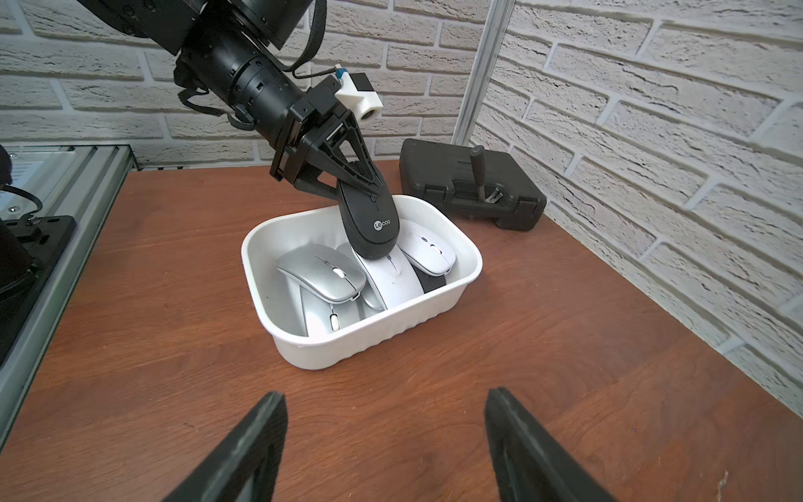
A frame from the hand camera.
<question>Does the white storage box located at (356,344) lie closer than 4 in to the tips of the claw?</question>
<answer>No</answer>
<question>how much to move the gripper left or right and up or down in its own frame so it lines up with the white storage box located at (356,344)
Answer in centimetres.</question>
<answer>3.1 cm left and 10.2 cm down</answer>
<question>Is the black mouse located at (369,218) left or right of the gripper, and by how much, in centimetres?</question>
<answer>2.2 cm left</answer>
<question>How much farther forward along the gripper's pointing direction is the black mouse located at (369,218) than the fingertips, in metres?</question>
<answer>Approximately 0.206 m</answer>
